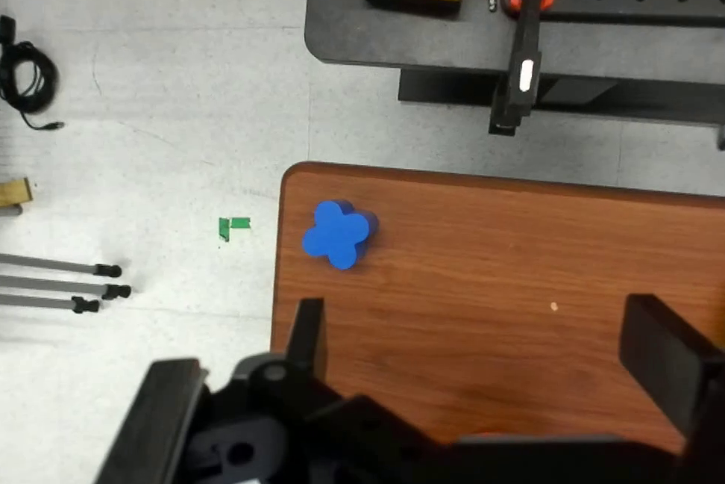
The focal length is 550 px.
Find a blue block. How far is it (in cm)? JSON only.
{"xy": [336, 237], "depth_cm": 33.9}
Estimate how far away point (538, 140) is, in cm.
105.5
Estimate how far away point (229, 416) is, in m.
0.109
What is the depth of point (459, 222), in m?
0.365
